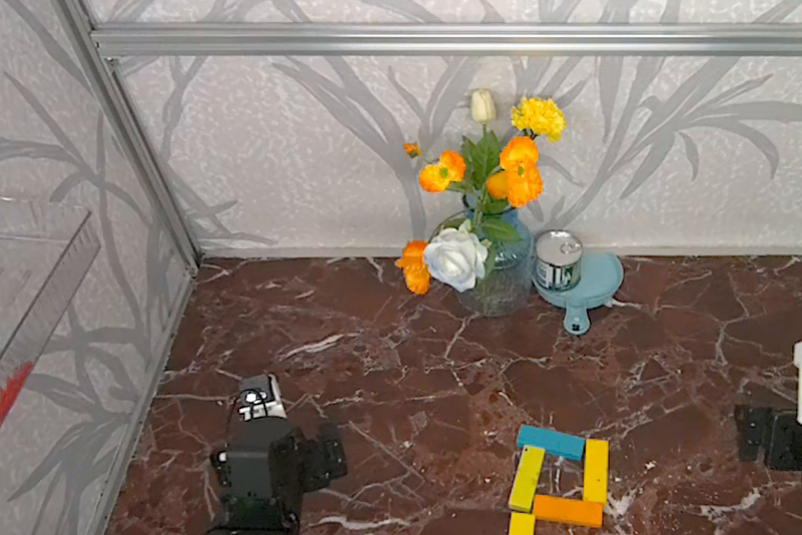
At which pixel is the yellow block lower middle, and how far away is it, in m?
(522, 525), 0.917 m
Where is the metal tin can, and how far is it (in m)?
(560, 253), 1.162 m
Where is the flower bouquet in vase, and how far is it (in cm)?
(481, 255), 84.8 cm
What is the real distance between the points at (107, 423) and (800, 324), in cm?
103.4
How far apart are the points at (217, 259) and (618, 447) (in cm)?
73.7
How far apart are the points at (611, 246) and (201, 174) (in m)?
0.667
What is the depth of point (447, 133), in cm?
110.9
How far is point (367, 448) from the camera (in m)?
1.010
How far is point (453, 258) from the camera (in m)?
0.841
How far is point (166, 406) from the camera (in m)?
1.052
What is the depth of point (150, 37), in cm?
95.5
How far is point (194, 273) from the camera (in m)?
1.246
